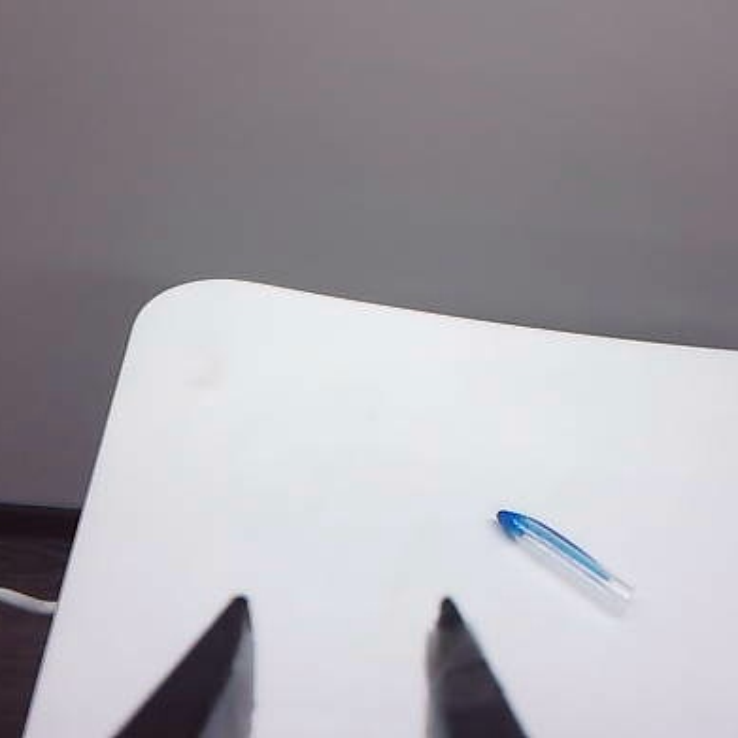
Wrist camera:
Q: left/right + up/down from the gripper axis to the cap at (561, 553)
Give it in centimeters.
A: 6.6 cm right, then 20.0 cm down
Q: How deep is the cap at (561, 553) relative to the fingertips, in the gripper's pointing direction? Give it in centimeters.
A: 20.3 cm
